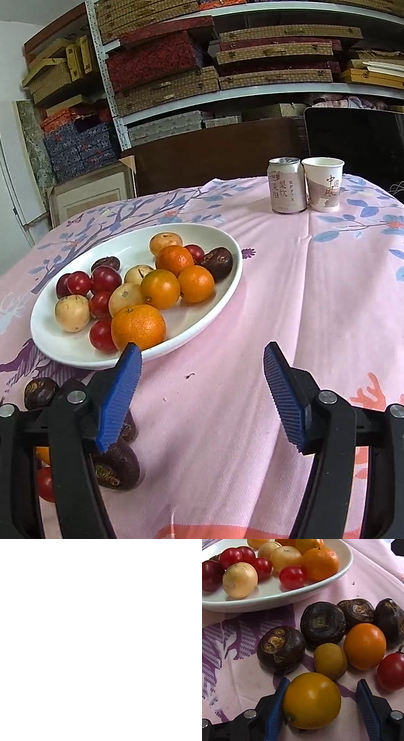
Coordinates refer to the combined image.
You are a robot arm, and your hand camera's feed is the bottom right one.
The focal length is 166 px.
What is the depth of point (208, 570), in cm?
14.7
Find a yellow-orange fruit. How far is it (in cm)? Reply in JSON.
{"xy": [312, 701], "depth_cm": 9.2}
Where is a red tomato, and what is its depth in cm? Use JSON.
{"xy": [394, 671], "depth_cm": 11.5}
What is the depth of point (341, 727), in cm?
10.9
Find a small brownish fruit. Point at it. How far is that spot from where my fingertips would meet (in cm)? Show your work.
Where the fingertips would meet: pixel (322, 685), depth: about 13.1 cm
Small brownish fruit: pixel (330, 660), depth: about 11.8 cm
Forward = object depth - fingertip depth = 11.8 - 13.1 = -1.3 cm
Right of the fingertips: about 0.6 cm
Down from the fingertips: about -2.2 cm
Total distance = sqrt(forward^2 + right^2 + down^2) = sqrt((-1.3)^2 + 0.6^2 + (-2.2)^2) = 2.6 cm
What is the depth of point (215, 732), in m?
0.064
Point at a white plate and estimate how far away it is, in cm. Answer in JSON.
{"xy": [260, 600], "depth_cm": 12.7}
